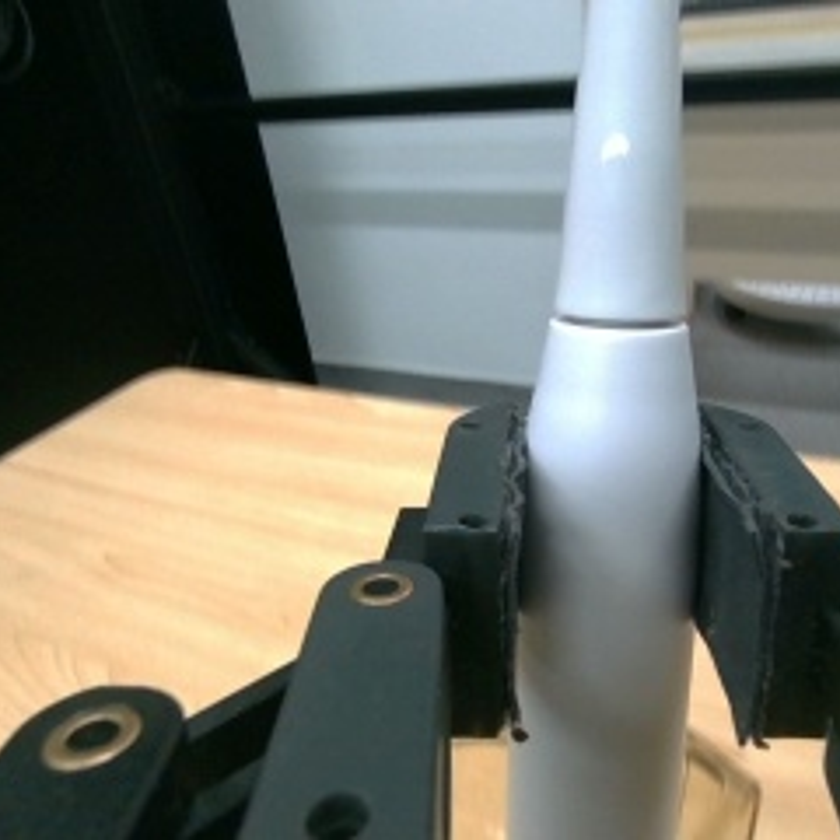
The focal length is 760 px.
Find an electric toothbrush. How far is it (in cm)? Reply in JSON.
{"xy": [621, 460], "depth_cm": 8.8}
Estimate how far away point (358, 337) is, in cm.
165.9
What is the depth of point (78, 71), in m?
1.225
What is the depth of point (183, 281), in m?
1.371
